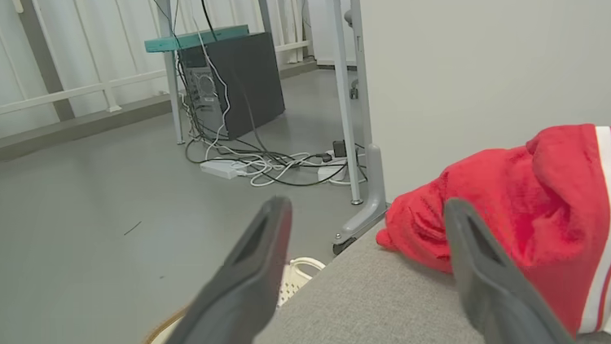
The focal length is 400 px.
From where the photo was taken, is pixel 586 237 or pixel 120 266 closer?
pixel 586 237

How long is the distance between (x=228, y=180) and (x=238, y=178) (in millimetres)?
40

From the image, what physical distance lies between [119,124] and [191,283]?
2038mm

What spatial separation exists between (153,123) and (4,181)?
0.853m

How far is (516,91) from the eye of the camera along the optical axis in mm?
711

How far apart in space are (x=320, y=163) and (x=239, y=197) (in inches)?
13.06

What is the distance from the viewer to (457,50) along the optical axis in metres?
0.770

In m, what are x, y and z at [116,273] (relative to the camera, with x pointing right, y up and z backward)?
(-0.535, -0.295, -1.250)

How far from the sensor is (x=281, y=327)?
320 millimetres

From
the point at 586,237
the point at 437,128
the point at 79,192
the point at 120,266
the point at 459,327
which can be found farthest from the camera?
the point at 79,192

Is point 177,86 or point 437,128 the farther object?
point 177,86

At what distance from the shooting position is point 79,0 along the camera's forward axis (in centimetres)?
250.6

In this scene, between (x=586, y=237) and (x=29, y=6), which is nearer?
(x=586, y=237)

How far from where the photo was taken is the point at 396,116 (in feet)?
3.102

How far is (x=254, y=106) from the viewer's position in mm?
2194

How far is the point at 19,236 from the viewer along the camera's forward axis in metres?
1.626

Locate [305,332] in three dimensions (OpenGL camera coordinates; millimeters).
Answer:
(0, -124, -308)

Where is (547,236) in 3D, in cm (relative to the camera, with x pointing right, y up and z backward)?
(14.0, -3.8, -21.1)

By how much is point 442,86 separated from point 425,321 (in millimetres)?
648

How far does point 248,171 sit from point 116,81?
158.3cm

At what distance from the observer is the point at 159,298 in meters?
1.095

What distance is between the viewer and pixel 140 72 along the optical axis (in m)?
2.897

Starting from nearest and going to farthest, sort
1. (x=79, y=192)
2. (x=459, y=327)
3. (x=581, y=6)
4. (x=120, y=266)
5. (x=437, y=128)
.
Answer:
(x=459, y=327), (x=581, y=6), (x=437, y=128), (x=120, y=266), (x=79, y=192)
